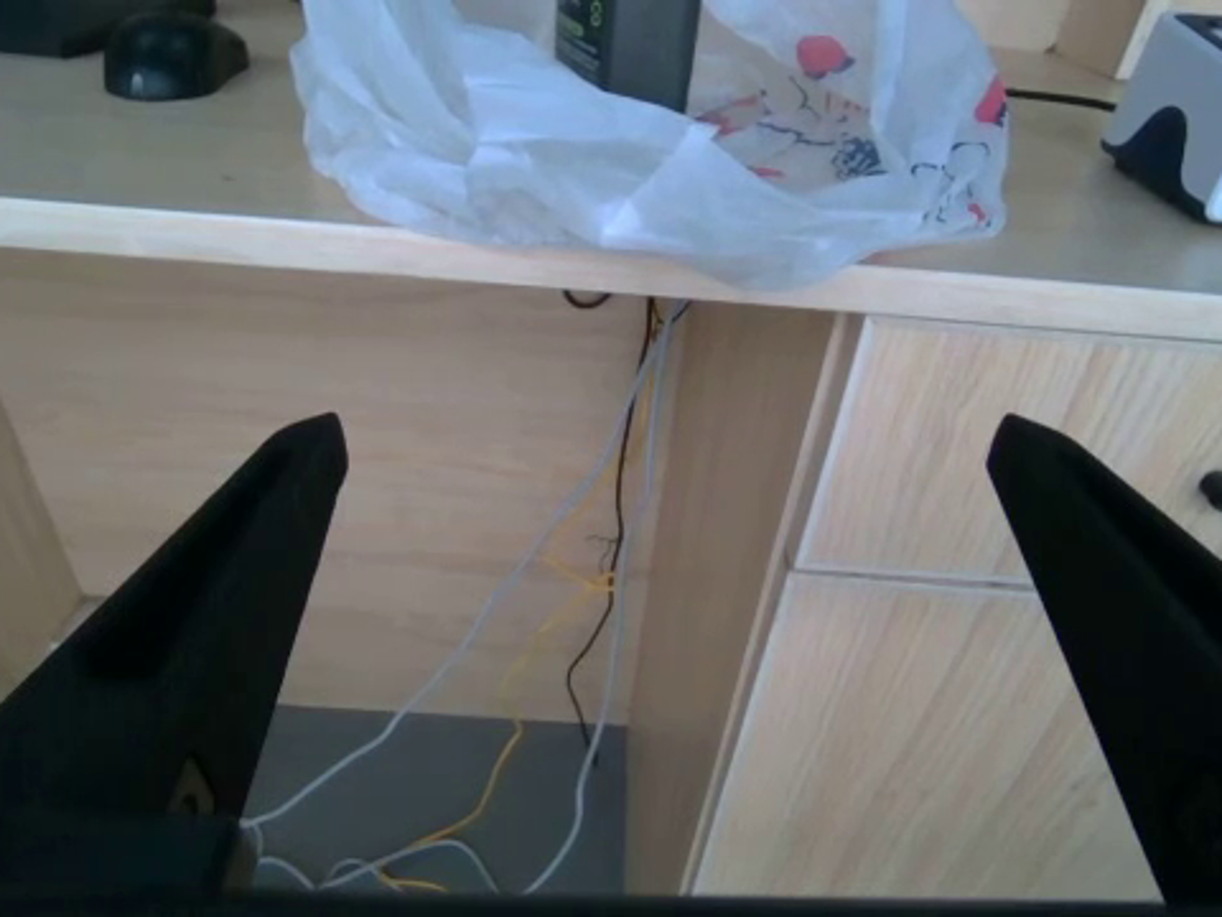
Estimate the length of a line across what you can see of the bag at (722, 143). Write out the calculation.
Actual size ≈ 28.7 cm
Endpoints: (306, 143), (1006, 143)
Apparent size = 1006 − 306 = 700 px
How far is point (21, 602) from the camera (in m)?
0.97
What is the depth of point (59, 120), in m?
0.37
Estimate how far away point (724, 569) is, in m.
0.53
